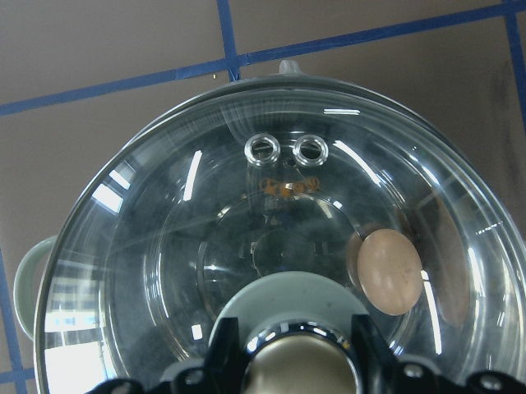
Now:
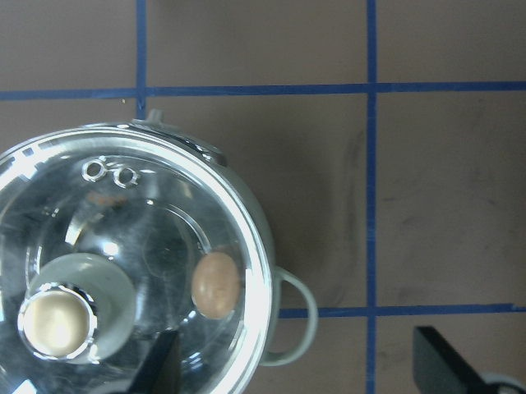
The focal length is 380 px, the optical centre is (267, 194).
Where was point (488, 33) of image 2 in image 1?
out of view
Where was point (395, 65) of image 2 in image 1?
out of view
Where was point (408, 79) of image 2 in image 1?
out of view
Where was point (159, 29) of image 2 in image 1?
out of view
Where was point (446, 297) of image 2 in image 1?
out of view
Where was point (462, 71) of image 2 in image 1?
out of view
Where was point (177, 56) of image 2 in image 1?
[268, 13]
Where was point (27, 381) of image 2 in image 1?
out of view
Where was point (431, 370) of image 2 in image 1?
on the gripper
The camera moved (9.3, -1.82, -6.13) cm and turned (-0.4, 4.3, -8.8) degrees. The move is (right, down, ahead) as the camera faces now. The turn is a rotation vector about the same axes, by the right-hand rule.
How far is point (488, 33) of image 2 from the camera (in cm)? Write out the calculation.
Match in image 1: out of view, so can't triangulate
Depth by eye ~ 39.4 cm
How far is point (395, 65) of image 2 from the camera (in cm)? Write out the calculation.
Match in image 1: out of view, so can't triangulate
Depth by eye ~ 39.3 cm
